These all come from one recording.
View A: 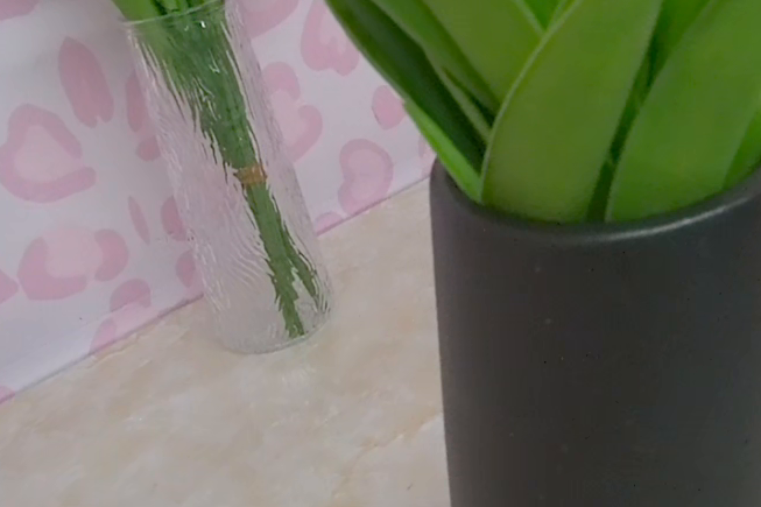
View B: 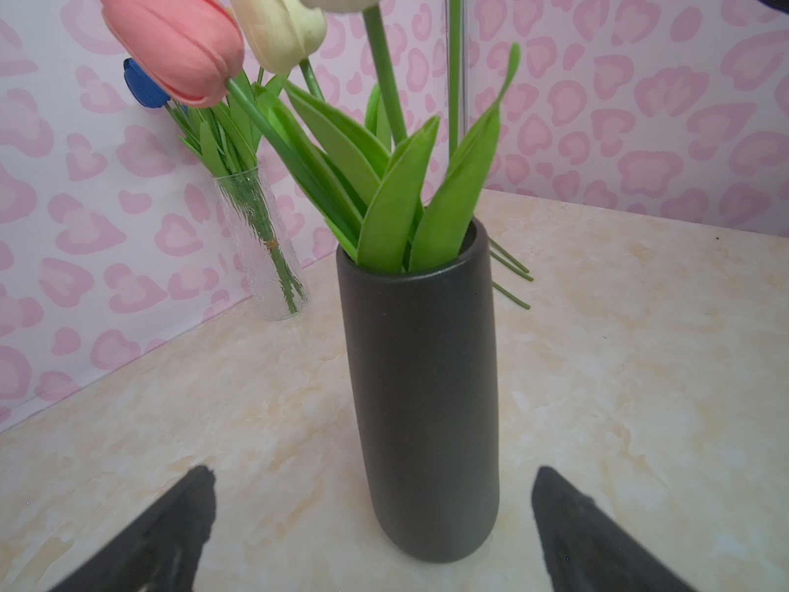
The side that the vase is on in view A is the left.
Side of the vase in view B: left.
